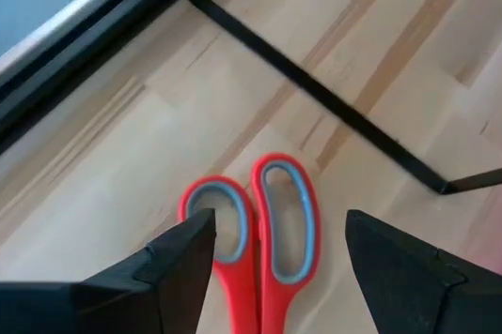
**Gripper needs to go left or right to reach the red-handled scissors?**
left

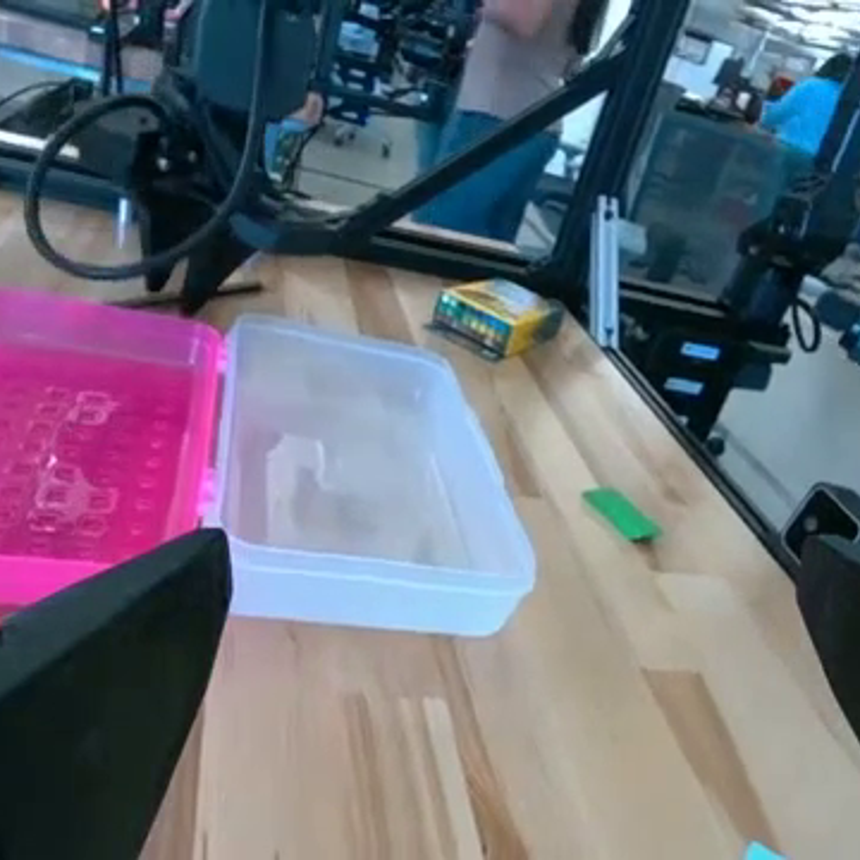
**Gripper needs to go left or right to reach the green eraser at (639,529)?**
right

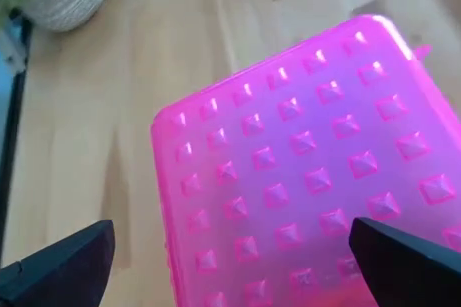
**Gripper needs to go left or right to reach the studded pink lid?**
right

